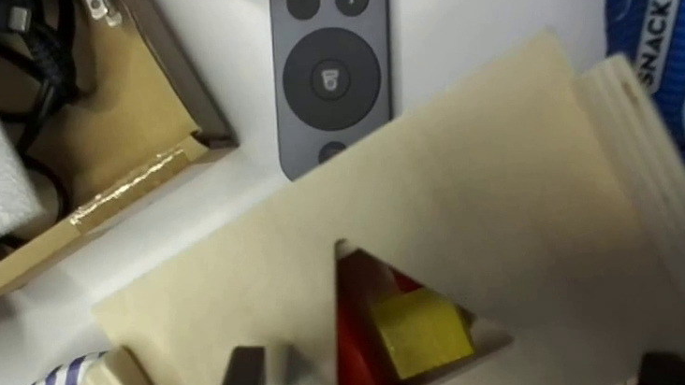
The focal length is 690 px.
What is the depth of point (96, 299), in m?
0.32
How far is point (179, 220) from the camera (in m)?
0.30
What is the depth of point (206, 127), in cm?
26.2
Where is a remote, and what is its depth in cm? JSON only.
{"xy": [331, 53], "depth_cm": 27.4}
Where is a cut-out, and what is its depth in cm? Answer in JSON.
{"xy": [414, 338], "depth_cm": 25.0}
